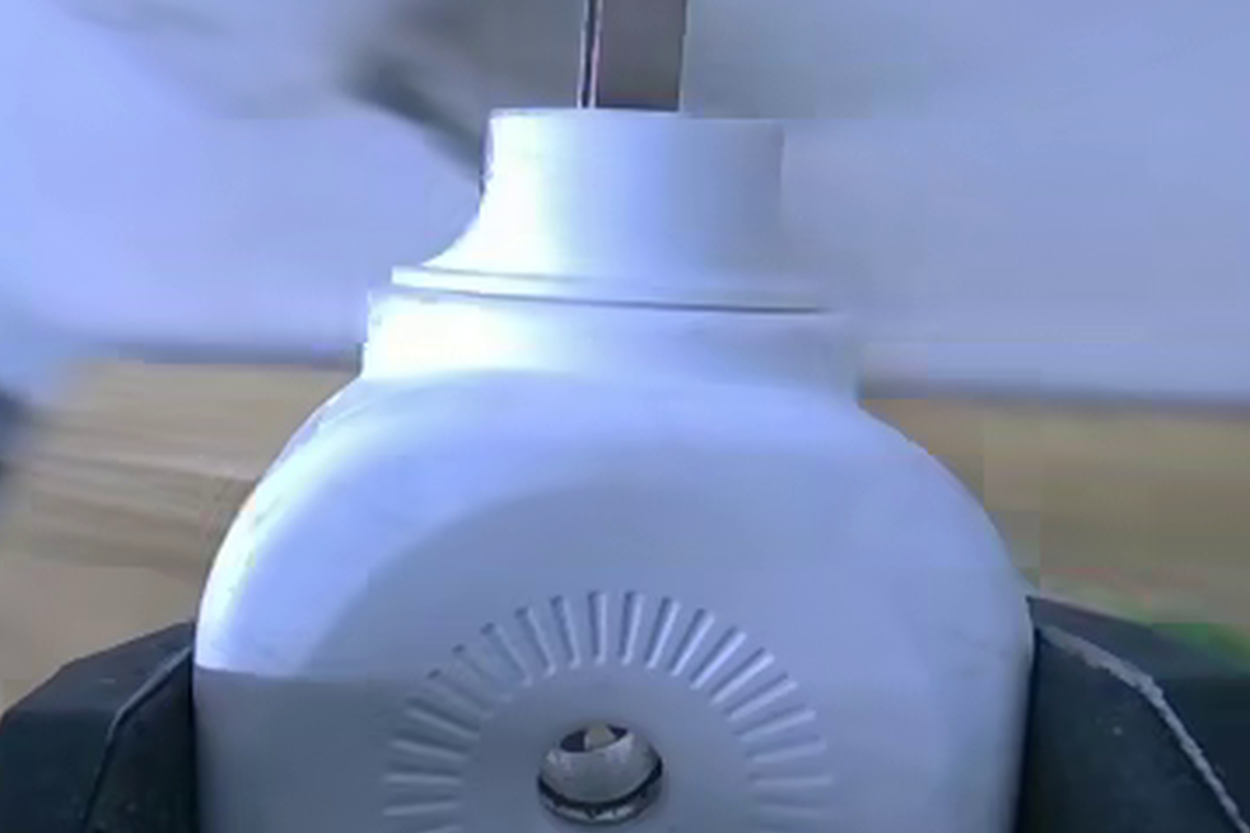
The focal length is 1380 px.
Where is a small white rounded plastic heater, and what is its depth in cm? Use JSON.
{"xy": [614, 652], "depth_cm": 8.5}
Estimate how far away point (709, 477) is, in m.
0.083
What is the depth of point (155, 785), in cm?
8.3
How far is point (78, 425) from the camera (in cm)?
70.8
